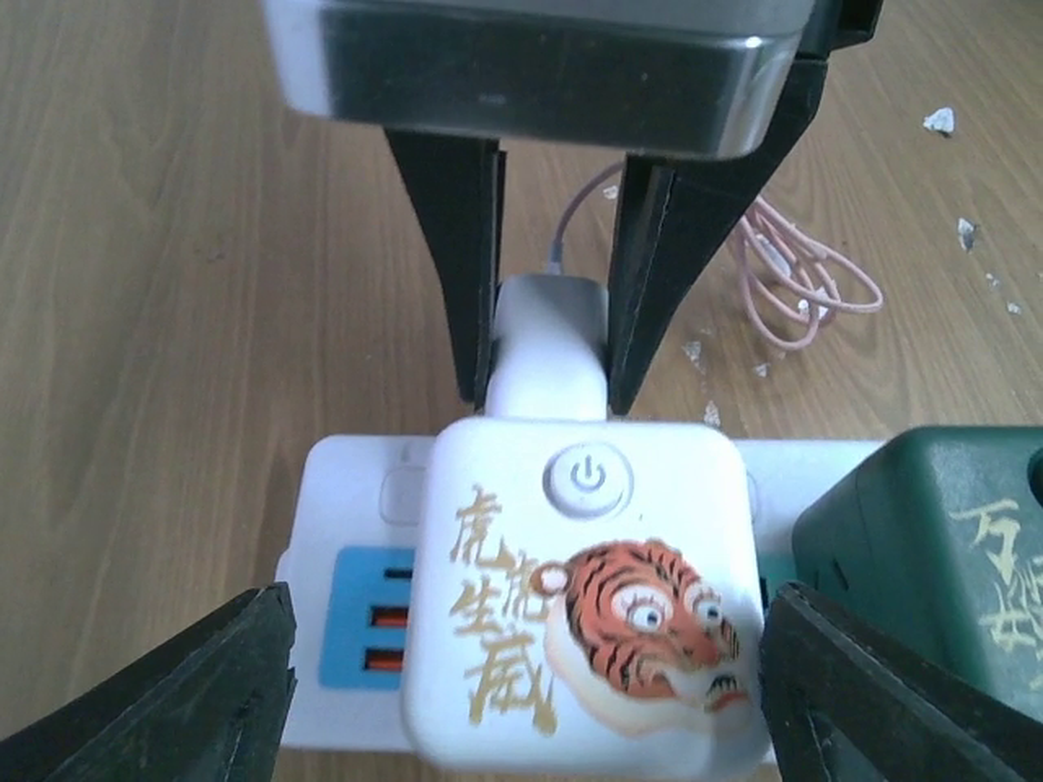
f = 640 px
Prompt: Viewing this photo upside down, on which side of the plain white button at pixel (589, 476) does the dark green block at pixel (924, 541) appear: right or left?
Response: Left

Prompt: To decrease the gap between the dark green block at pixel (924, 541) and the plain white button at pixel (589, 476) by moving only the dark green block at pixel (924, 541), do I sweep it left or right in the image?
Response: Left

